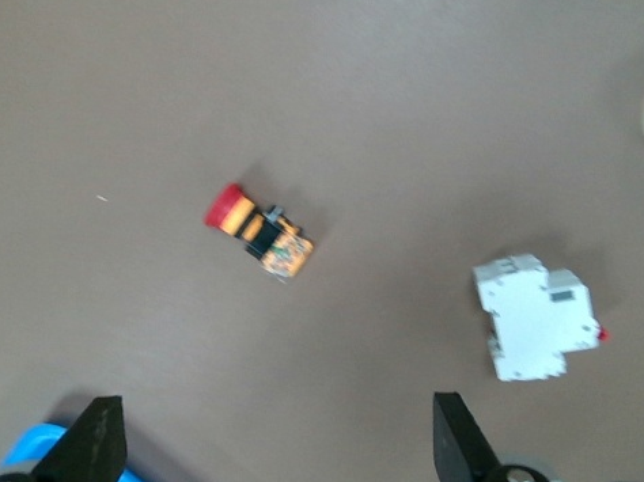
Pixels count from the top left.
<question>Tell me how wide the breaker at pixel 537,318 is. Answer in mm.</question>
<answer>Around 65 mm across.</answer>
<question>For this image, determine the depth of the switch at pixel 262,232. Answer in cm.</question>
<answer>The camera is 37.9 cm from the switch at pixel 262,232.</answer>
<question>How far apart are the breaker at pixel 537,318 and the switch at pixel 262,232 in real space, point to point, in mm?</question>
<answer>roughly 196 mm</answer>
